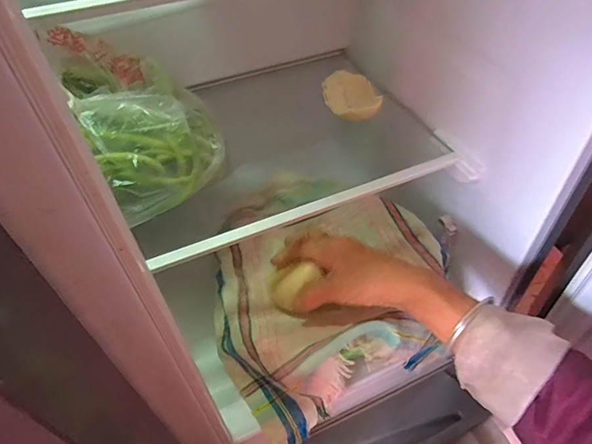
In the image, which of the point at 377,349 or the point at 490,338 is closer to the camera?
the point at 490,338

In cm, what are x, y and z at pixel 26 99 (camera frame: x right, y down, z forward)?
(-8.4, -3.8, 13.8)

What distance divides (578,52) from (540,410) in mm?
252

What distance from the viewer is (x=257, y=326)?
0.41 m

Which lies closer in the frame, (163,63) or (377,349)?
(377,349)

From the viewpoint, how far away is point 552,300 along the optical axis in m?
0.39

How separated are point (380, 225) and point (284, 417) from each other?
0.773 ft

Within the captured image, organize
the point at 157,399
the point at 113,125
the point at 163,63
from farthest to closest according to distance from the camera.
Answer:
the point at 163,63, the point at 113,125, the point at 157,399

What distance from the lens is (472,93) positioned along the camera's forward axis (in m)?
0.39

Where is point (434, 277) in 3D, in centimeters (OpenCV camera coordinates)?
(11.7, 4.7, 35.8)

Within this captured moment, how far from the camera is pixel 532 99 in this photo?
0.34 meters

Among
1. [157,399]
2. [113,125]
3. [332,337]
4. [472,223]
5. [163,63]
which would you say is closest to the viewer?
[157,399]

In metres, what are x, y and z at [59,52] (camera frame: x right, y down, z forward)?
(-0.223, -0.160, 0.414)

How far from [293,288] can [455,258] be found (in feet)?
0.68

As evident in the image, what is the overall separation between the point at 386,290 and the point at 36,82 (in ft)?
0.95

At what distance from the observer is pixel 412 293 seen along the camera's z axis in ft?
1.14

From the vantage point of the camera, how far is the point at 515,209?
1.294 feet

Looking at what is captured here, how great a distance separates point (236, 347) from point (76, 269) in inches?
9.90

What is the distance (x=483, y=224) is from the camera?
437 mm

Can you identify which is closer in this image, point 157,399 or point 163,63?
point 157,399

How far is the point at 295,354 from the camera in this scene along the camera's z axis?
1.266ft

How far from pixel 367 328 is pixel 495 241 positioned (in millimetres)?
168

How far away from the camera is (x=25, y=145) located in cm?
14.8
